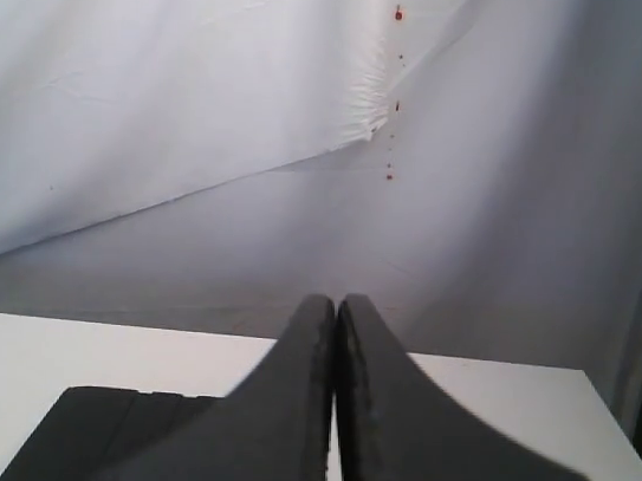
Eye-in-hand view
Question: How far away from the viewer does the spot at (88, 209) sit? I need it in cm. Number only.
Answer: 93.4

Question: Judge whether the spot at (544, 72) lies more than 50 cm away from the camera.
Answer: Yep.

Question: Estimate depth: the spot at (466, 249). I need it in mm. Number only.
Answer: 947

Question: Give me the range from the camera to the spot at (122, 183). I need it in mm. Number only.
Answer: 916

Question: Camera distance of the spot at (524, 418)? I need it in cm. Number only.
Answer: 61.6

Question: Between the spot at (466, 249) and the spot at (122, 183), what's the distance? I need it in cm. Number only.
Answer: 55.8

